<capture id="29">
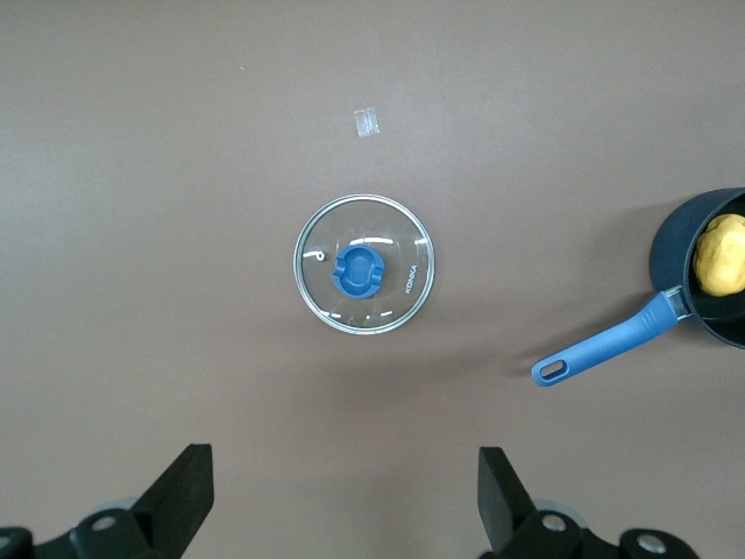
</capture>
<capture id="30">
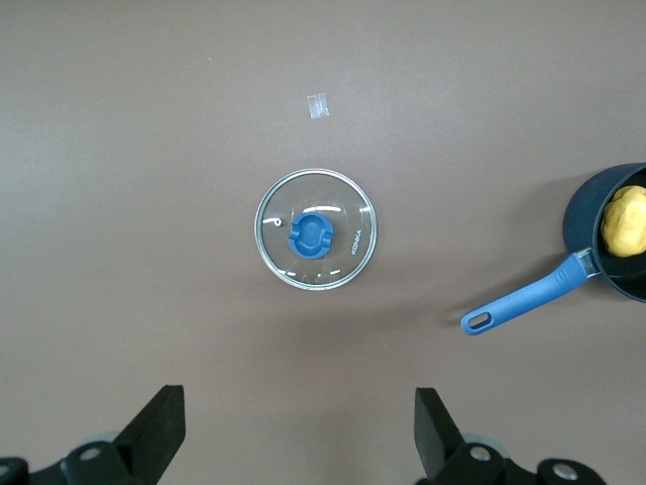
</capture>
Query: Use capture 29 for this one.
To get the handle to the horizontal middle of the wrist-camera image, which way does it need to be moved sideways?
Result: left
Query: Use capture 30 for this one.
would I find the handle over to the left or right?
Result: right
